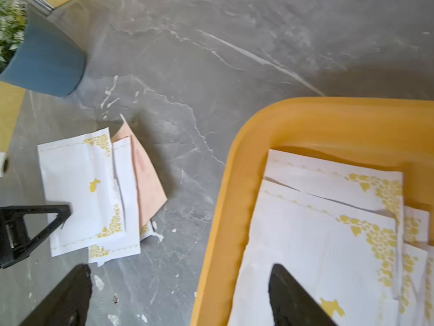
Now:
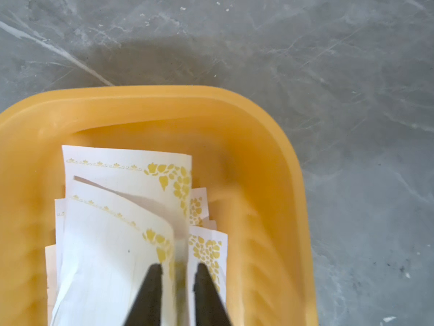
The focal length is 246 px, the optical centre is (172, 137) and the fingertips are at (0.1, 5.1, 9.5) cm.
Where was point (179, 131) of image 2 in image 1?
[389, 146]
